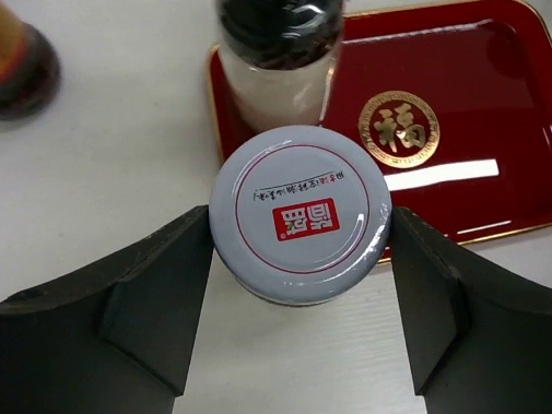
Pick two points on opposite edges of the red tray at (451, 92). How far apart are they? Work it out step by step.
Actual span: about 16.8 cm
Opposite edges: (432, 4), (481, 240)
Span in pixels = sqrt((481 - 432)^2 + (240 - 4)^2) = 241 px
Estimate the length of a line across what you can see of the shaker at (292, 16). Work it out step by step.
Actual span: about 5.4 cm
Opposite edges: (219, 16), (342, 16)
Span in pixels = 342 - 219 = 123 px
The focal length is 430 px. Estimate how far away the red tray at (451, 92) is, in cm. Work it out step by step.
Distance = focal length * actual span / span in pixels = 430 * 16.8 / 241 = 30.0 cm
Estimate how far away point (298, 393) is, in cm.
24.2
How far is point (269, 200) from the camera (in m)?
0.14
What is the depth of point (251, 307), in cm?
25.3
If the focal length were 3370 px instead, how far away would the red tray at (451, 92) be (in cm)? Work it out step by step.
Distance = focal length * actual span / span in pixels = 3370 * 16.8 / 241 = 234.9 cm
